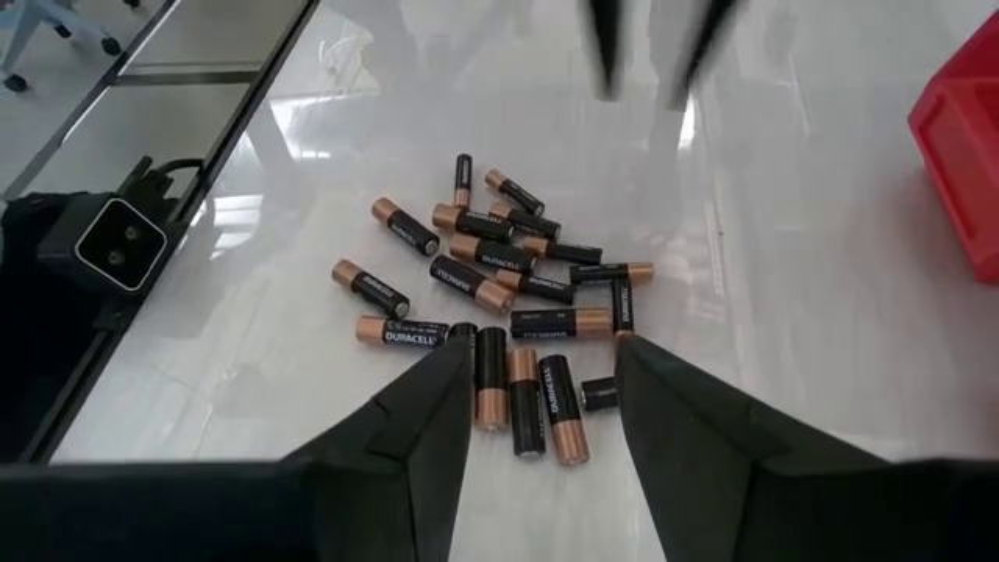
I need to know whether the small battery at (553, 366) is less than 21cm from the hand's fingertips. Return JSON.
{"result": true}

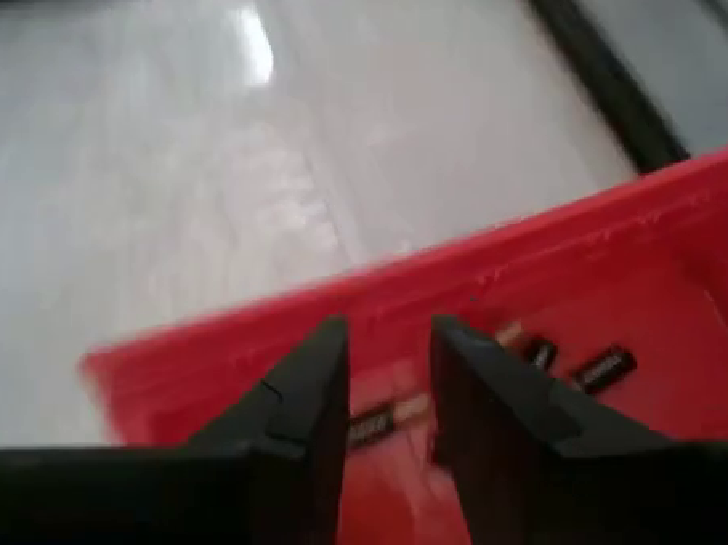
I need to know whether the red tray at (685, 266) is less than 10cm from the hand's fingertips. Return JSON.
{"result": false}

